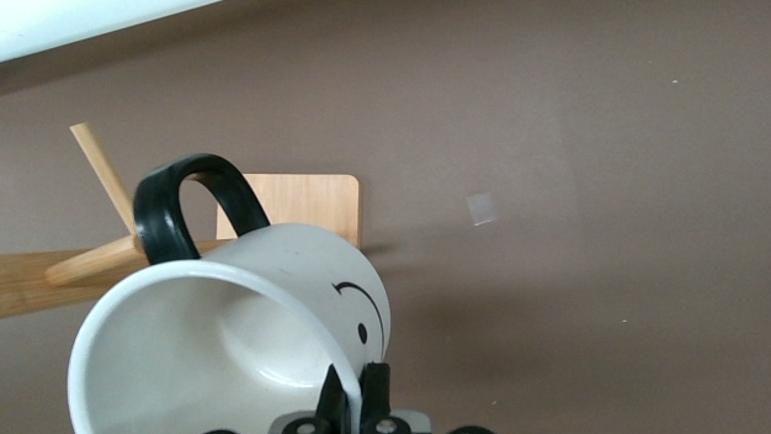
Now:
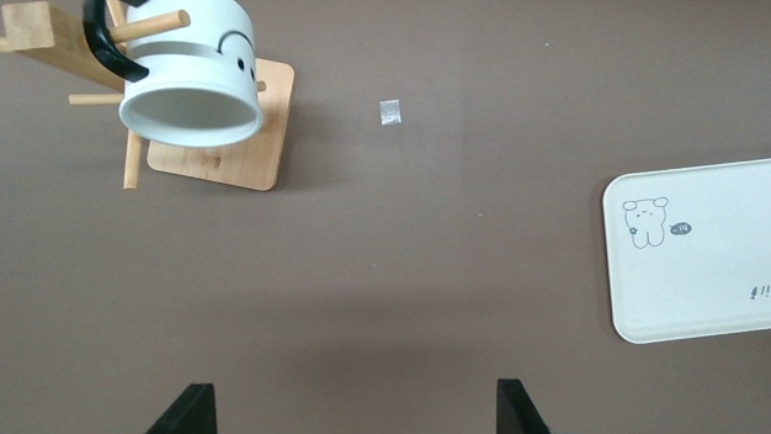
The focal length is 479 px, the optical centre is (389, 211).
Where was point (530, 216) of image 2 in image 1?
[699, 314]
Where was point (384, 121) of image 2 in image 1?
[477, 220]
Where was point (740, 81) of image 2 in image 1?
out of view
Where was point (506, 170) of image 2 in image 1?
[652, 257]
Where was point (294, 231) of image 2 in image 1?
hidden
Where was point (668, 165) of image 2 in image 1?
out of view
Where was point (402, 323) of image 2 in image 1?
out of view
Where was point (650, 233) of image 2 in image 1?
out of view
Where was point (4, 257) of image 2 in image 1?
hidden
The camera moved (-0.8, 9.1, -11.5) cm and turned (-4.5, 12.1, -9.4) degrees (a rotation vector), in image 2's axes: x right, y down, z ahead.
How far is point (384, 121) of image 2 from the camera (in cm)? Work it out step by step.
Match in image 1: (477, 220)
Lens distortion: small
With the camera's turn undone = (477, 220) rotated by (4.5, -12.1, 9.4) degrees = (376, 188)
Parallax in y = 188 − 121 = 67 px
Pixels from centre = 188 − 211 = -23 px
Depth = (focal length × move down − pixels from centre × move ahead) ÷ parallax = (479 × 9.1 − (-23) × (-11.5)) ÷ 67 = (4358.9 − 264.5) ÷ 67 = 4094.4 ÷ 67 = 61.1 cm
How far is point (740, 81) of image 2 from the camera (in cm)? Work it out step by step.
Match in image 1: out of view, so can't triangulate
Depth ≈ 60.8 cm
